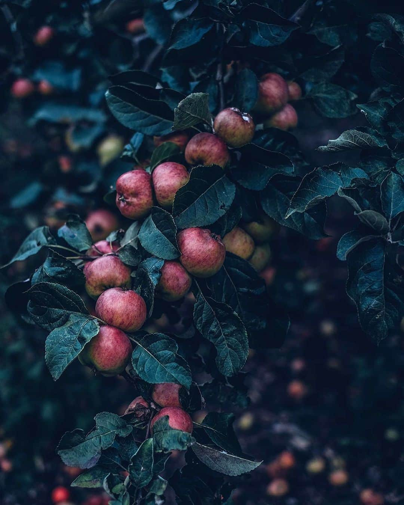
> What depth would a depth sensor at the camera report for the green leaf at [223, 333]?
Close to 74.8cm.
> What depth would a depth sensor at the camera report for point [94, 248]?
Close to 81.5cm.
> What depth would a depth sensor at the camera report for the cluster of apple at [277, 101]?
Close to 83.7cm.
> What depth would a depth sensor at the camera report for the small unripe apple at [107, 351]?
Close to 70.8cm.
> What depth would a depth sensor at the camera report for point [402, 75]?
Close to 79.0cm.
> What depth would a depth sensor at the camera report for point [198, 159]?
Close to 78.0cm.
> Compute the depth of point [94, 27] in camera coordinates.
Depth: 104.9cm.
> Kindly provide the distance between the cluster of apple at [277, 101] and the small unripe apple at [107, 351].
The distance is about 38.2cm.
